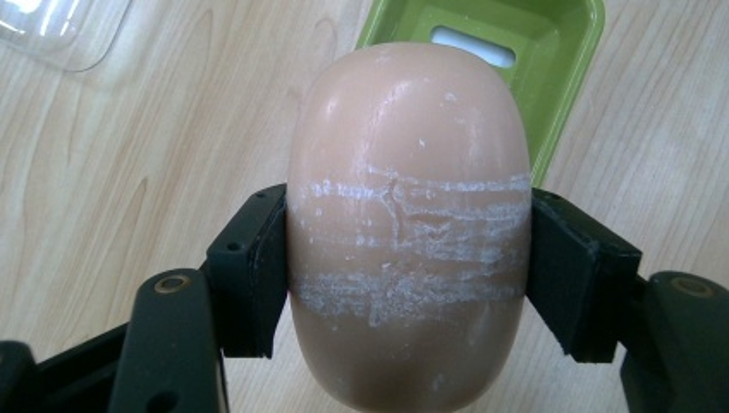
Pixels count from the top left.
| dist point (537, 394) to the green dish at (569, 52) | 0.159 m. |
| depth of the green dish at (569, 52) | 0.156 m. |
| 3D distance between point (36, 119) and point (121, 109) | 0.052 m. |
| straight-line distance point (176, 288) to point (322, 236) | 0.028 m. |
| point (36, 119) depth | 0.211 m. |
